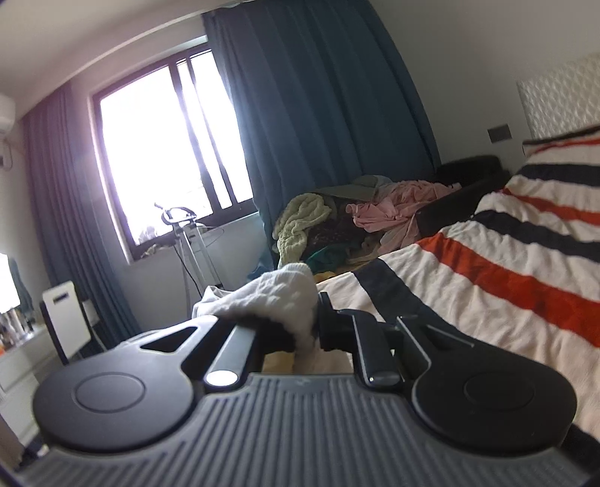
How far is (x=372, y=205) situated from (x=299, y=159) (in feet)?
2.036

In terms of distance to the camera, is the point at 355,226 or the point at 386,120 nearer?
the point at 355,226

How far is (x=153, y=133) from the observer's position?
1860 millimetres

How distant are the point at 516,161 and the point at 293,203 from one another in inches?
55.11

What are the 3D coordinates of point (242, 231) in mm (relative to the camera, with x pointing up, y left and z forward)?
(19, 432, 1865)

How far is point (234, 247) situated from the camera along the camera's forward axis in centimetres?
186.3

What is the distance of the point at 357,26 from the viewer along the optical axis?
1.768 metres

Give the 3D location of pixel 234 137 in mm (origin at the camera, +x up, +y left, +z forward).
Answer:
(711, 534, 1933)

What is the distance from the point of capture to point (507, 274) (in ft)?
1.506

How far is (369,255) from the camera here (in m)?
1.354

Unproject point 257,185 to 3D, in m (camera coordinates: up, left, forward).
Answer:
(0.315, 0.319, 1.769)

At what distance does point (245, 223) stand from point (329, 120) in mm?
911

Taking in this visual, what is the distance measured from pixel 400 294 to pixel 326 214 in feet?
3.376

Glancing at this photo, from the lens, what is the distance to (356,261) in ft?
4.481

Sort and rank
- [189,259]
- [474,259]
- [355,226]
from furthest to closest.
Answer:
[189,259], [355,226], [474,259]

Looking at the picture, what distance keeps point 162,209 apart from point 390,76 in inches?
74.19

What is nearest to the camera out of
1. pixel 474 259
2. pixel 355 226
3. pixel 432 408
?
pixel 432 408

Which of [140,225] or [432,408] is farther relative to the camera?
[140,225]

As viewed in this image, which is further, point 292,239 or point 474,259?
point 292,239

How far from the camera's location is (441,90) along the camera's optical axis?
162.4 cm

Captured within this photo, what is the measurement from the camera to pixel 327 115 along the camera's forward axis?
1824mm

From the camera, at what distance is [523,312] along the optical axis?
334 mm

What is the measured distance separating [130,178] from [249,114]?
1.074m
